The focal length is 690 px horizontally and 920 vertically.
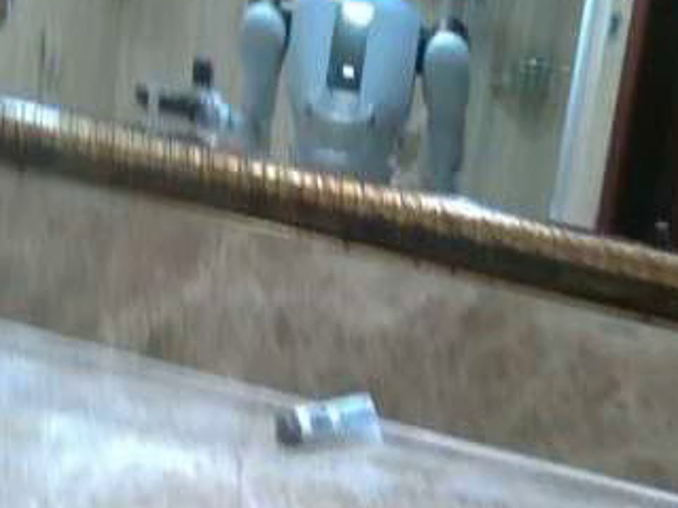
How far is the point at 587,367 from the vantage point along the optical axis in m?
0.676

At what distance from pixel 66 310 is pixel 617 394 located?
1.865 ft

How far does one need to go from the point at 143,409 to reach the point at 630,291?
464 millimetres

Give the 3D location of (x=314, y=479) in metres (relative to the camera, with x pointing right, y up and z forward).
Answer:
(-0.020, -0.133, 0.532)

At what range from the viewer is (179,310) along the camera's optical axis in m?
0.715

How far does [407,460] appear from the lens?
61.3 cm

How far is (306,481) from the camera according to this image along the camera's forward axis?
20.84 inches

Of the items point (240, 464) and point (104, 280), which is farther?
point (104, 280)

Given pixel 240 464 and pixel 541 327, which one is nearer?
pixel 240 464

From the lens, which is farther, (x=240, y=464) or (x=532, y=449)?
(x=532, y=449)

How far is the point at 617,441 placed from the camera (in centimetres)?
67.5

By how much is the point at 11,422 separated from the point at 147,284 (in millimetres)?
215

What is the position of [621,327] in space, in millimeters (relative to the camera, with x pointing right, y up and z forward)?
(275, -54, 672)

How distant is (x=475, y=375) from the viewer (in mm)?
686

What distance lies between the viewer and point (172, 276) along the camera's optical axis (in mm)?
715

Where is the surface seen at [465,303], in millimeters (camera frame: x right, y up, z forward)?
(124, -38, 685)

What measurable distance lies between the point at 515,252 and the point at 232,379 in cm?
30.2

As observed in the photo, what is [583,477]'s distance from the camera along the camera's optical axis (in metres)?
0.669

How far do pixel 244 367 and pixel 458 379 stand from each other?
0.718 ft

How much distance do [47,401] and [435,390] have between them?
1.186 ft

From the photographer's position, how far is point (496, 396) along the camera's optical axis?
0.685m
